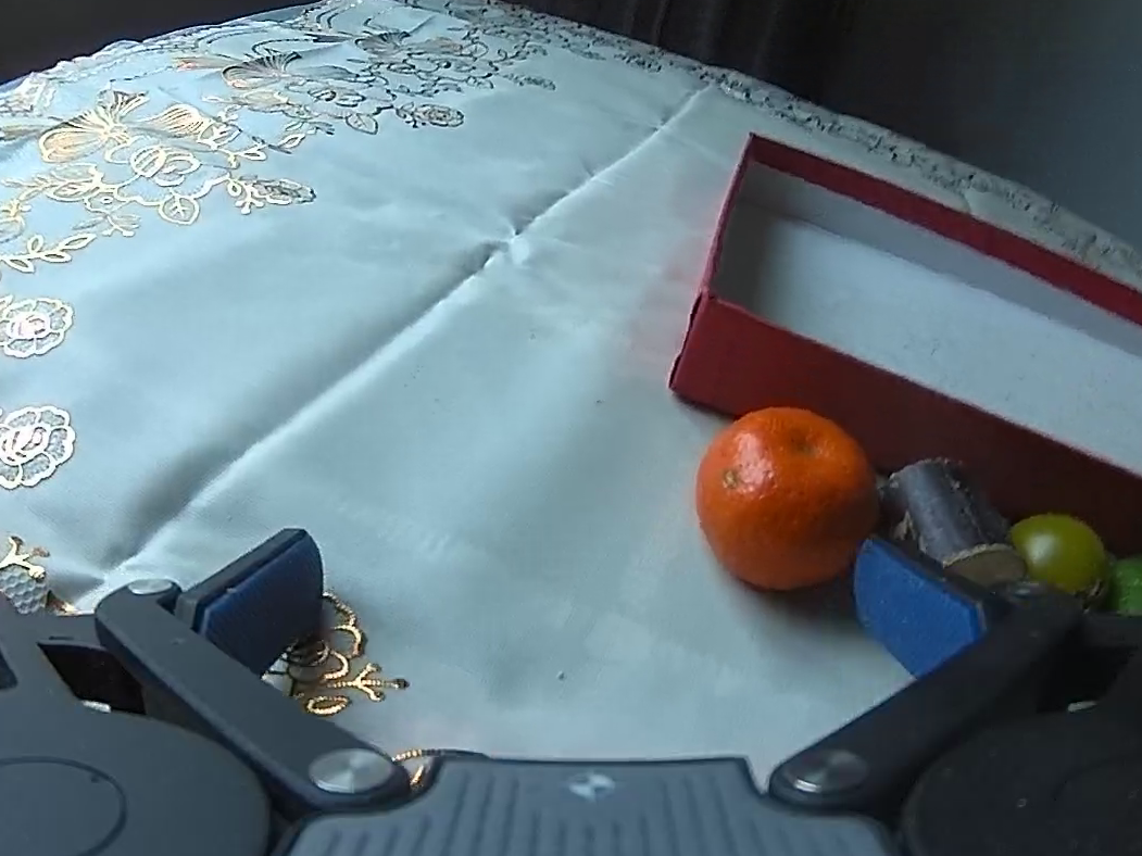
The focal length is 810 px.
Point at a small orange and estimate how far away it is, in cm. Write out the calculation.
Pixel: (785, 485)
Edges: (696, 509), (876, 487)
Span in pixels = √((876 - 696)² + (509 - 487)²) = 181 px
Physical span ≈ 4.3 cm
Depth = focal length × physical span / span in pixels = 810 × 4.3 / 181 = 19.2 cm
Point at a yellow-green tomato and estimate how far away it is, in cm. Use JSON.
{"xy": [1062, 553], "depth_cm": 17.8}
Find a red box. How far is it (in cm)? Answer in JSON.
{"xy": [995, 317], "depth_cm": 35.9}
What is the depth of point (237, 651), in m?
0.10
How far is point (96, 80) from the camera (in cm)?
34.3
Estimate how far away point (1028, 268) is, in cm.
37.5
